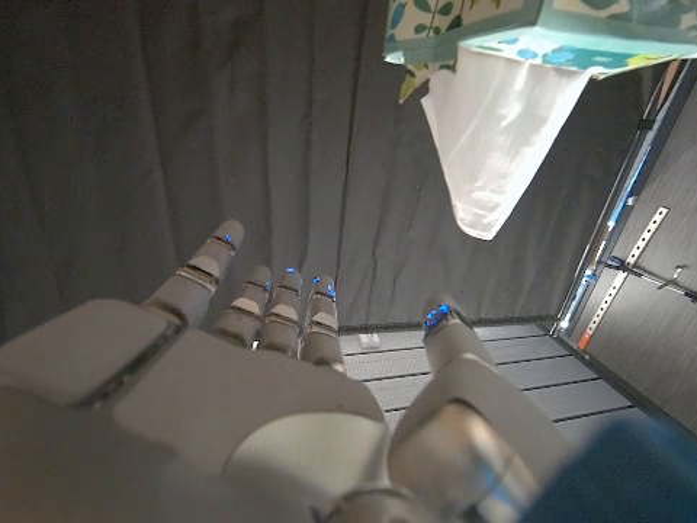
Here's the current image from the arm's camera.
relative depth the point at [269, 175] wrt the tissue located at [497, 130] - 516 mm
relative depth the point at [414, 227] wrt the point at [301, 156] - 142 mm
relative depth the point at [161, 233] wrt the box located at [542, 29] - 532 mm
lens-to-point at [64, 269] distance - 617 mm
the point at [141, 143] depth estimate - 578 mm
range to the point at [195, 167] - 619 mm
